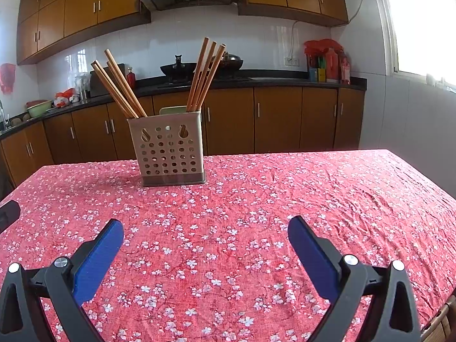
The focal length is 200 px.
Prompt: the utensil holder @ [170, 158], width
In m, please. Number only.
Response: 0.129

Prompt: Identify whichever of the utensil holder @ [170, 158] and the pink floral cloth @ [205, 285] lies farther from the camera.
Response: utensil holder

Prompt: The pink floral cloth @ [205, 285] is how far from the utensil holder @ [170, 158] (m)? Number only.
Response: 0.240

